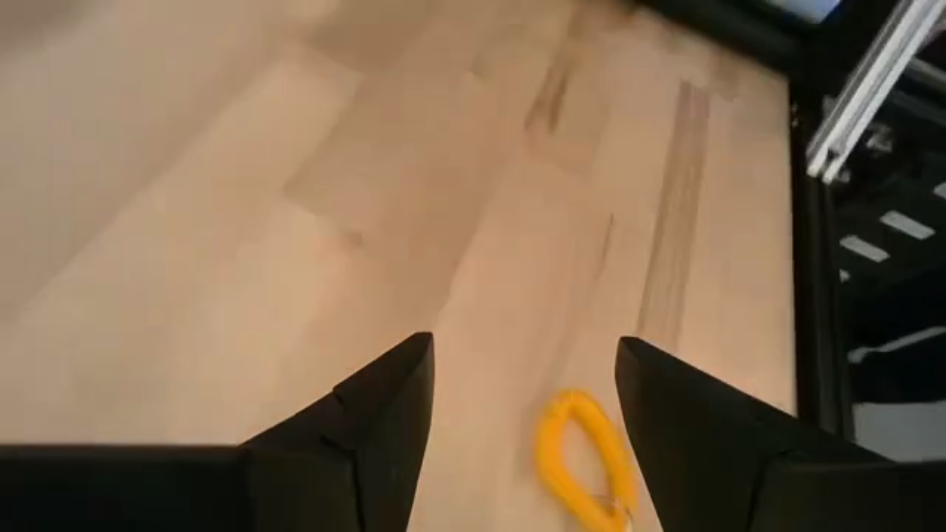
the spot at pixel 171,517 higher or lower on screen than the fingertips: lower
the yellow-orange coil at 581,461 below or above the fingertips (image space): below
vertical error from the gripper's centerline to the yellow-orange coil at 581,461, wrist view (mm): down 87
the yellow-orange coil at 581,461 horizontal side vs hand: right
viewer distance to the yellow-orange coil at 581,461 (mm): 198
